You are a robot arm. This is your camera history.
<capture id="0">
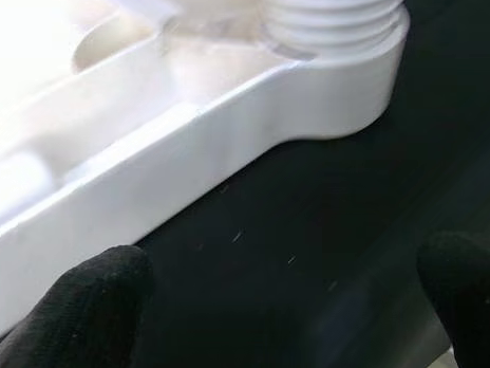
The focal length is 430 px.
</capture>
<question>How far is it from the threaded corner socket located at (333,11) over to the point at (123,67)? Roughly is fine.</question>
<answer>Straight line: 7 cm.</answer>
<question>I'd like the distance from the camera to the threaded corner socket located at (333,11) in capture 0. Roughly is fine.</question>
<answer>Estimated at 14 cm.</answer>
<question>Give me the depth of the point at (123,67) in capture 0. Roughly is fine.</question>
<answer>Looks like 15 cm.</answer>
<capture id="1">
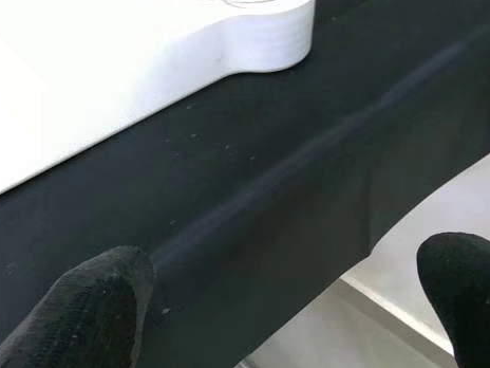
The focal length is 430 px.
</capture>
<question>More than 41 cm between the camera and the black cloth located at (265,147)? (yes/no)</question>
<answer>no</answer>
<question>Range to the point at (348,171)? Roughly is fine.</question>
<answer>22 cm or so.</answer>
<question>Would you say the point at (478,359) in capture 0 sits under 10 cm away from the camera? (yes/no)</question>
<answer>yes</answer>
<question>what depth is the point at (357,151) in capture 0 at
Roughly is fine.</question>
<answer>Looks like 17 cm.</answer>
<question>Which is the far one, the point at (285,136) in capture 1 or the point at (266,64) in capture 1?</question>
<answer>The point at (266,64) in capture 1 sits farther back.</answer>
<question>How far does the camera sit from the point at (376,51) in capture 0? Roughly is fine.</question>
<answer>I'd estimate 15 cm.</answer>
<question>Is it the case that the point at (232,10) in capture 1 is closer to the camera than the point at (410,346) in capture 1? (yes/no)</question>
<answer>yes</answer>
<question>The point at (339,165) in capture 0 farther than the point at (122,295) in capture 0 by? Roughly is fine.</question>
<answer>Estimated 8 cm.</answer>
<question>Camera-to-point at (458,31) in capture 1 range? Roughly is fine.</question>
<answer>I'd say 26 cm.</answer>
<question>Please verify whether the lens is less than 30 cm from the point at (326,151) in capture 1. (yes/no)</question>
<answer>yes</answer>
